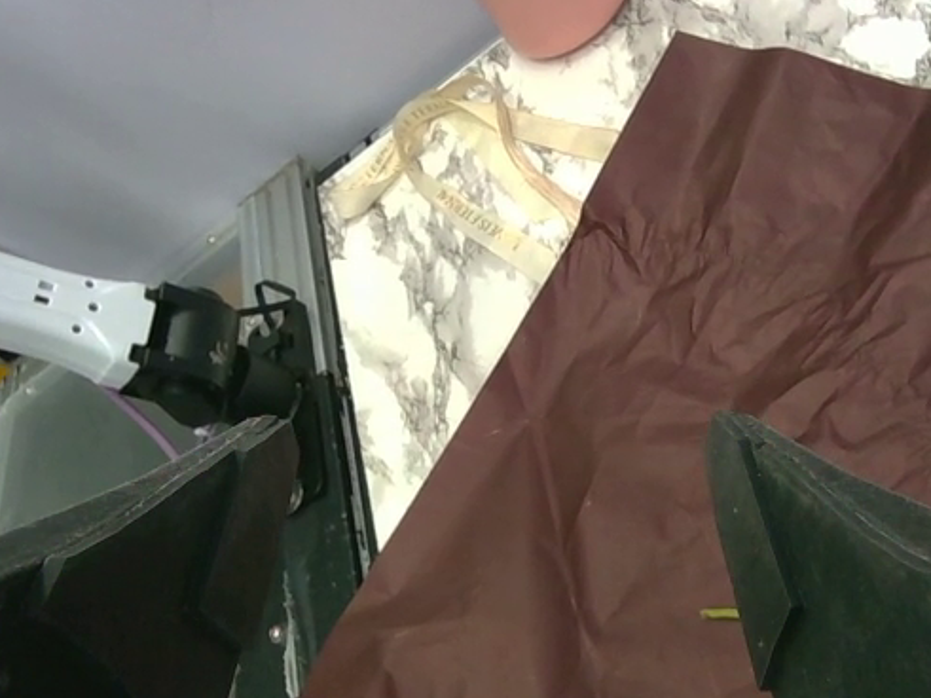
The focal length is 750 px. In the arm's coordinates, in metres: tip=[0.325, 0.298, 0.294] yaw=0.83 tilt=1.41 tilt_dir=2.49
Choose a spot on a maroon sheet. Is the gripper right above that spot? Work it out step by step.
Maroon sheet: at (873, 264)
Going straight down, the gripper lands at: (806, 614)
Gap right in the picture ≈ 0.069 m
Gap up in the picture ≈ 0.173 m
Picture right, in the arm's axes = (cos(yaw), sin(yaw)) = (cos(0.83), sin(0.83)) = (0.675, 0.738)
Picture up, in the arm's axes = (-sin(yaw), cos(yaw)) = (-0.738, 0.675)
Move = gap right * picture right + gap up * picture up = 0.069 * (0.675, 0.738) + 0.173 * (-0.738, 0.675) = (-0.081, 0.168) m
New position = tip + move = (0.325, 0.298) + (-0.081, 0.168) = (0.244, 0.466) m
Distance to move = sqrt((-0.081)^2 + 0.168^2) = 0.187 m
Lined up (within 0.02 m)? 0.187 >= 0.02, so no
